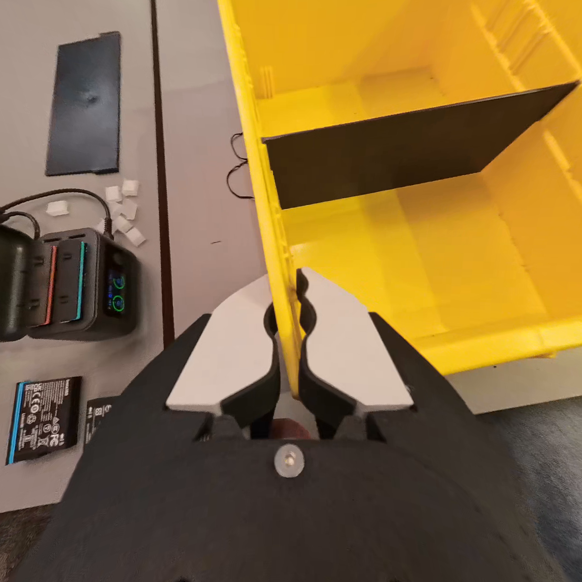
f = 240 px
The distance from the camera to the spot at pixel (x=548, y=432) comes out to 23 centimetres.
The spot at pixel (x=322, y=101) appears at a camera distance of 24 centimetres.
The estimated depth of the spot at pixel (x=78, y=18) from the camera is 30 centimetres.
The image puts the spot at pixel (x=108, y=120) at a depth of 26 centimetres.
The camera is separated from the spot at pixel (x=416, y=19) by 21 centimetres.
Along the camera's viewing axis, the spot at pixel (x=112, y=152) is 25 centimetres out.
The camera sees the spot at pixel (x=117, y=528) at a depth of 4 centimetres.
